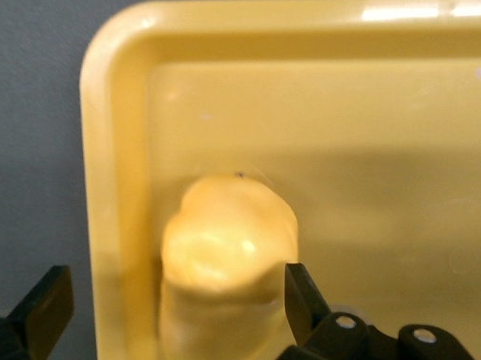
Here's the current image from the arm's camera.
Along where the gripper points, the separation between its tips and the tray seen at column 355, row 103 is 31 mm.
The side-to-side move that centers the gripper on the tray seen at column 355, row 103 is 89 mm to the right.
